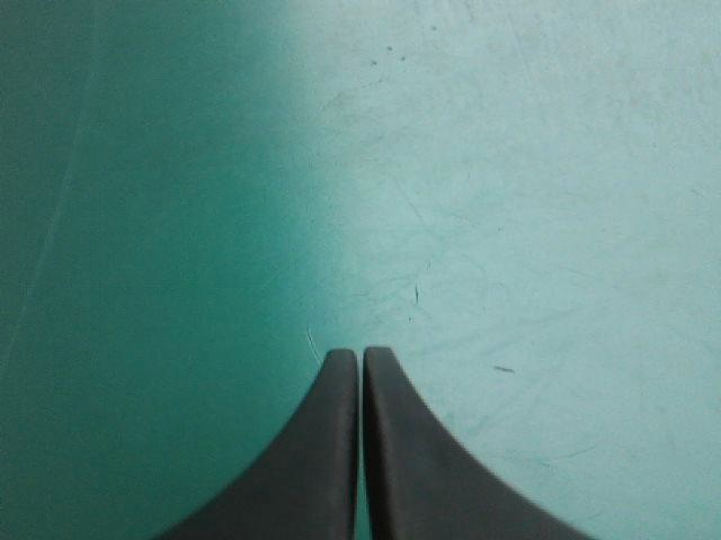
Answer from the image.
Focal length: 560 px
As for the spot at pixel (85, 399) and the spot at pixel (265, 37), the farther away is the spot at pixel (265, 37).
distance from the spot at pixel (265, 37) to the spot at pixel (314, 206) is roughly eleven centimetres
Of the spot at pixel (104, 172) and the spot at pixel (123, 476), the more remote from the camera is the spot at pixel (104, 172).
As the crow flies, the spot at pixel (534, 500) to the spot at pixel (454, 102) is twenty centimetres.
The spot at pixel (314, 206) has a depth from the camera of twenty-nine centimetres.
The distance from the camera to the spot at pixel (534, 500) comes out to twenty-four centimetres.
